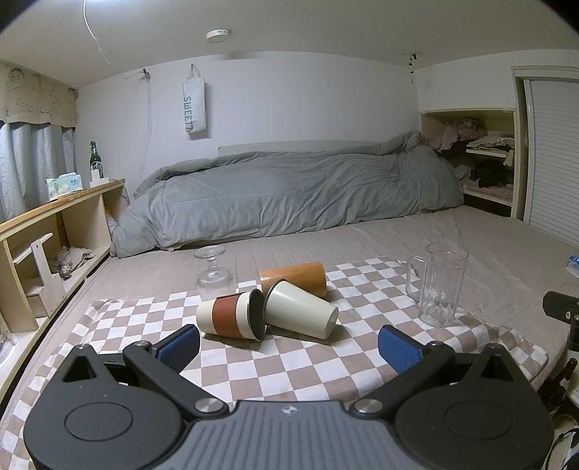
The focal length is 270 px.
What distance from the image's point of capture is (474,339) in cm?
37.3

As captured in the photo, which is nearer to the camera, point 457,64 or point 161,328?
point 161,328

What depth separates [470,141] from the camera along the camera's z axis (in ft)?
4.26

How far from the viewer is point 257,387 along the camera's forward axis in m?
0.34

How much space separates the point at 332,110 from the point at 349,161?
0.37 meters

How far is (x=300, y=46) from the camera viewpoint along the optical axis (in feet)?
3.81

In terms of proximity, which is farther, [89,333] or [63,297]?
[63,297]

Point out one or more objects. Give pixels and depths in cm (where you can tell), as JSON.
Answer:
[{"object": "checkered cloth", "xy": [275, 365], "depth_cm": 37.6}, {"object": "stemmed glass", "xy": [214, 269]}, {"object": "green bottle", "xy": [94, 153], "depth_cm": 111.6}, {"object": "grey duvet", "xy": [289, 192], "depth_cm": 120.8}, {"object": "clear mug", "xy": [440, 283]}, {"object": "brown sleeve", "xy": [231, 313], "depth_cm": 40.1}]

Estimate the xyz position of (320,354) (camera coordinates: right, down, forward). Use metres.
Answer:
(0.045, 0.136, 0.388)

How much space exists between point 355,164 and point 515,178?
0.92 meters

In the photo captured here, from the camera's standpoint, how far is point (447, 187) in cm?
134.2

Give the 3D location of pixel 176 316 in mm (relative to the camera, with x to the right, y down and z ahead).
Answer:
(-226, 105, 499)

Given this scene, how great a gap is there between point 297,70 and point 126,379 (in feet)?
5.51

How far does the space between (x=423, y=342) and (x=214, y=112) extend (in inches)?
57.20

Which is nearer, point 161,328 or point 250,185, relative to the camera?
point 161,328

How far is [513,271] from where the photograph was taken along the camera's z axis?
661mm

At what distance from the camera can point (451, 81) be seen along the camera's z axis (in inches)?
46.75

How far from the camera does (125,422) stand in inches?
1.86
